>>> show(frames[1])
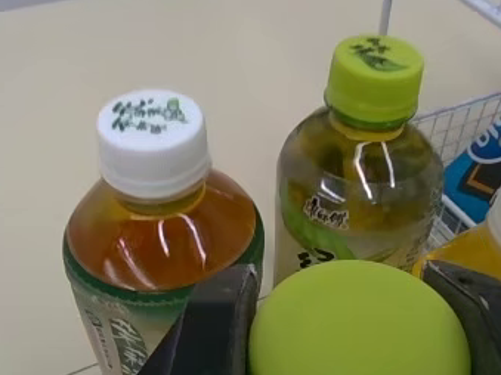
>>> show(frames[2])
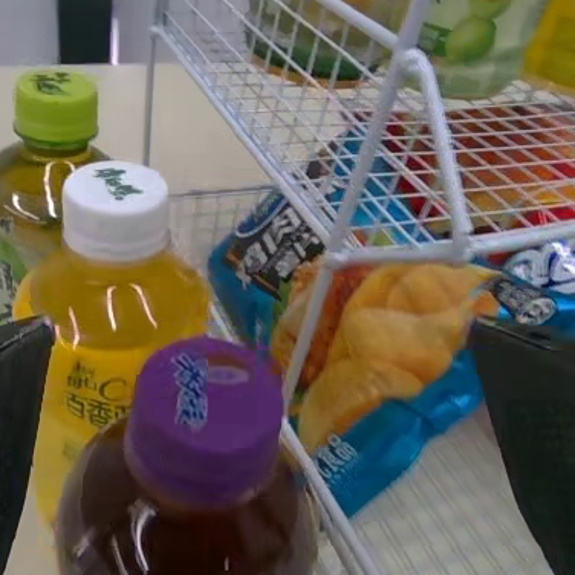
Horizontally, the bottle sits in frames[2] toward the left.
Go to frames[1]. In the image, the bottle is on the left.
